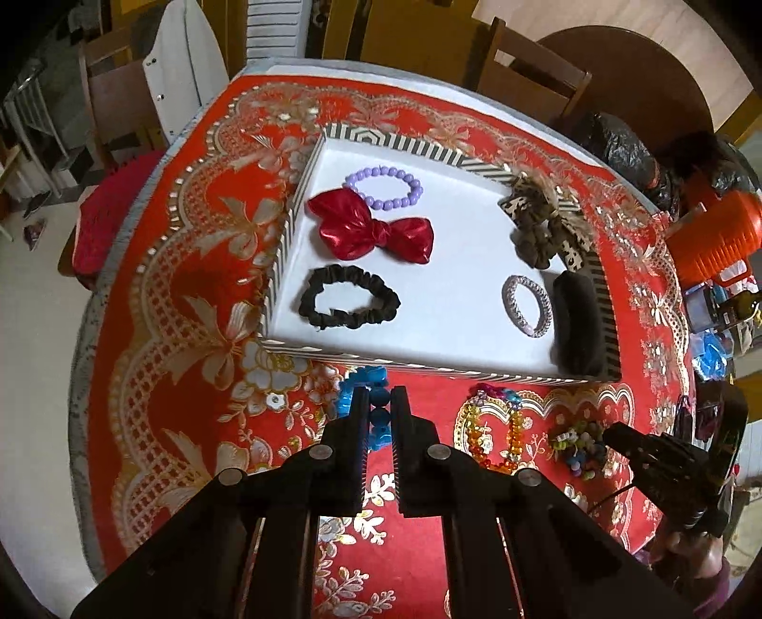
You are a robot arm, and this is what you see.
Suppose the camera sits at the origin with axes x right, y down, z forward. Where, in inches, is the red bow?

(-0.9, -2.7, 8.6)

Estimate where the black scrunchie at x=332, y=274 is relative to the camera in 3D, returning x, y, z in inches with axes x right, y down, z forward.

(-1.5, -1.4, 8.5)

